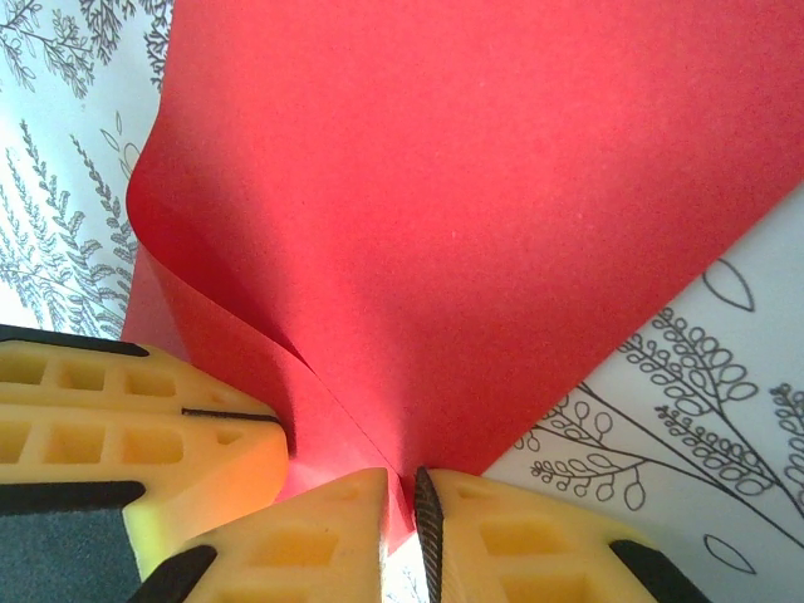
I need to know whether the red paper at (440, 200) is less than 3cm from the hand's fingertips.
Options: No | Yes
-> No
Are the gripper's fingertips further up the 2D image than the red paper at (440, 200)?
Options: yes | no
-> no
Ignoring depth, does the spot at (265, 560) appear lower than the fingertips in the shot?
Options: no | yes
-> yes
